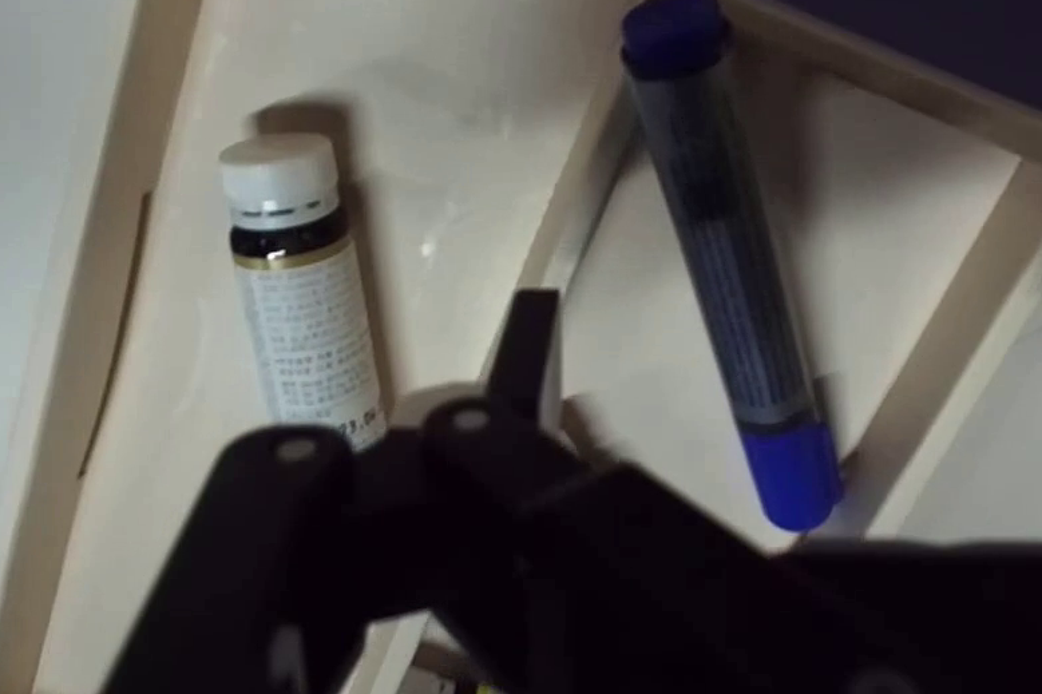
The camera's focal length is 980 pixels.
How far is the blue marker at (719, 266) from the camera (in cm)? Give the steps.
Real size ~ 1.7 cm
Edges: (689, 274), (776, 253)
Apparent size = sqrt((776 - 689)**2 + (274 - 253)**2) = 89 px
Distance from the camera = focal length * real size / apparent size = 980 * 1.7 / 89 = 18.7 cm
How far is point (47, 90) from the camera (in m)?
0.204
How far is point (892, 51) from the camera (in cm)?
20.2
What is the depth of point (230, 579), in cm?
8.8
